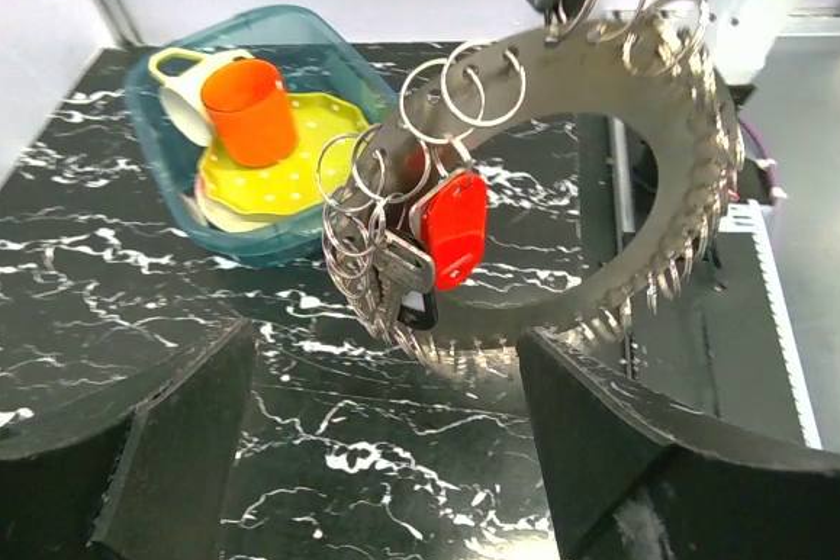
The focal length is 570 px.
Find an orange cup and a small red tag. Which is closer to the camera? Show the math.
Orange cup: pixel (244, 96), depth ≈ 61.8 cm
Small red tag: pixel (454, 215), depth ≈ 16.1 cm
Comparison: 16.1 < 61.8
Closer: small red tag
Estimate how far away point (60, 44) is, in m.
0.79
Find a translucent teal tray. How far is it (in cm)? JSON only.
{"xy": [290, 36], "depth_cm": 74.4}
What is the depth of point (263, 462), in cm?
46.6
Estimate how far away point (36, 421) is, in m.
0.08
